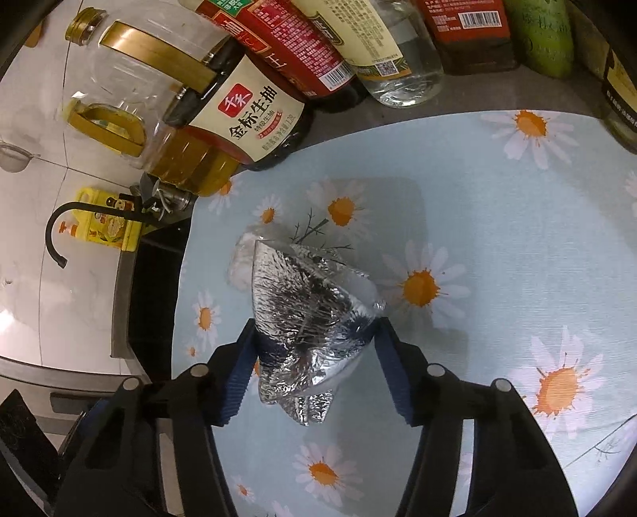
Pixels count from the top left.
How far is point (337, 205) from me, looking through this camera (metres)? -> Roughly 0.168 m.
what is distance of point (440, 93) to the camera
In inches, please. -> It's about 5.1 in away.
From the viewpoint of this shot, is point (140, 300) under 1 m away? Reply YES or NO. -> YES.
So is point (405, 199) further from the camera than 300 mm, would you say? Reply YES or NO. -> NO.
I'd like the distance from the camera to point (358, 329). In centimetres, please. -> 9.6 cm or so.
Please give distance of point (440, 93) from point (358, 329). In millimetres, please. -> Close to 173 mm.
